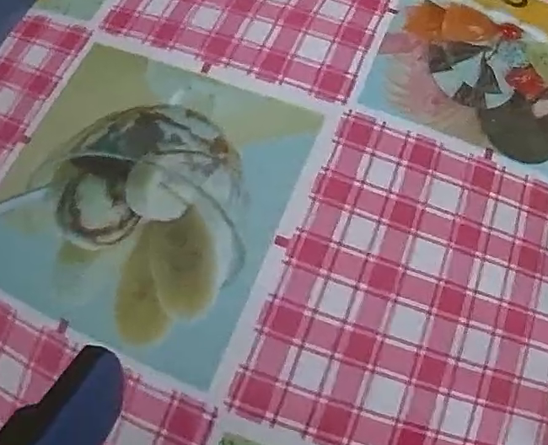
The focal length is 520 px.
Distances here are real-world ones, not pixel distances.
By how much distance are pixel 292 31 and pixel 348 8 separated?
1.23 inches

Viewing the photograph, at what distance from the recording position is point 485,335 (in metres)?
0.17

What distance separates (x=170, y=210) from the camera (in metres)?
0.19

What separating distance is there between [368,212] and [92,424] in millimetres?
129

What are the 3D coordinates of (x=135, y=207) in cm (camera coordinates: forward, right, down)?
(19.1, -5.3, -0.5)

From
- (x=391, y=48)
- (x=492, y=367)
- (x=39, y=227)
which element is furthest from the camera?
(x=391, y=48)

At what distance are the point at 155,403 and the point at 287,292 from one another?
60 mm

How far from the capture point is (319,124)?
0.20m

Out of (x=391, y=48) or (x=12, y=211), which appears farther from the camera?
(x=391, y=48)

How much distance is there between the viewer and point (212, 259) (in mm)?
184

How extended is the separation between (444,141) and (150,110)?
12.3 centimetres

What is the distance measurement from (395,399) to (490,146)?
0.11m

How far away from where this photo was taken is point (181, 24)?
0.23m

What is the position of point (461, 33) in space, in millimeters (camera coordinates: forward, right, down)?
(224, 88, -91)

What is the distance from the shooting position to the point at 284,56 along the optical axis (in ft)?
0.71

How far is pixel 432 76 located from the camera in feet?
0.70

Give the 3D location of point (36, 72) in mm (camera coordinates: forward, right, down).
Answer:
(218, -113, -69)

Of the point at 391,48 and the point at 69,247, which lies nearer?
the point at 69,247

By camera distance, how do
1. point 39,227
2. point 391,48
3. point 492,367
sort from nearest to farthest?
point 492,367 → point 39,227 → point 391,48

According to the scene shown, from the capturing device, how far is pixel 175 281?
0.593ft

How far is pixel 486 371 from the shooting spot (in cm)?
16.7

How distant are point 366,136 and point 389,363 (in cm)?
9.0
